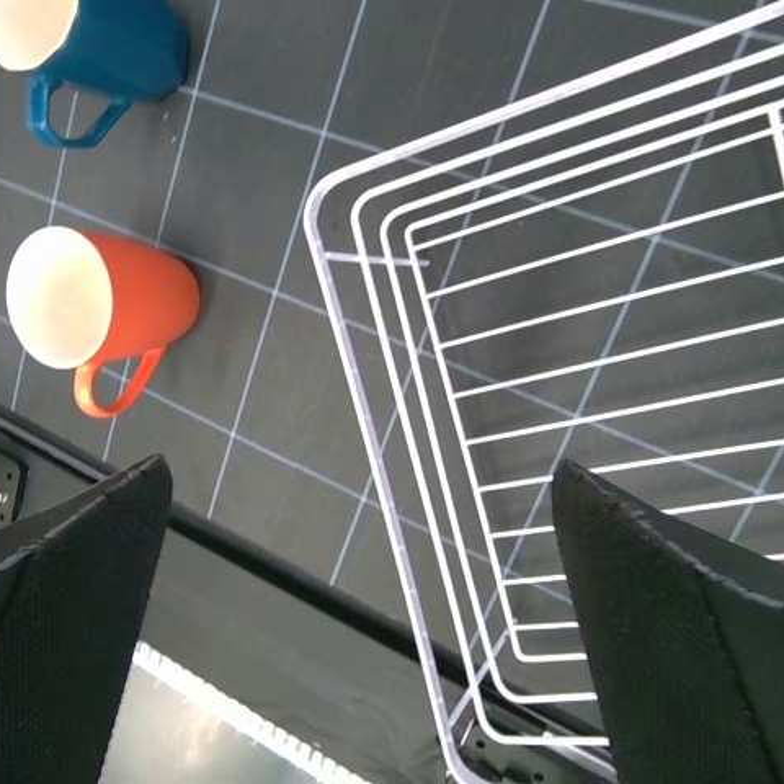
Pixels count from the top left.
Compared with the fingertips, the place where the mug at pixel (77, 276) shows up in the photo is higher.
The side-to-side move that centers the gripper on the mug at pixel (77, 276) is 18.8 cm to the left.
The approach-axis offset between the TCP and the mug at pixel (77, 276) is 23.6 cm.
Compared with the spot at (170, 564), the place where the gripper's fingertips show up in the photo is higher.
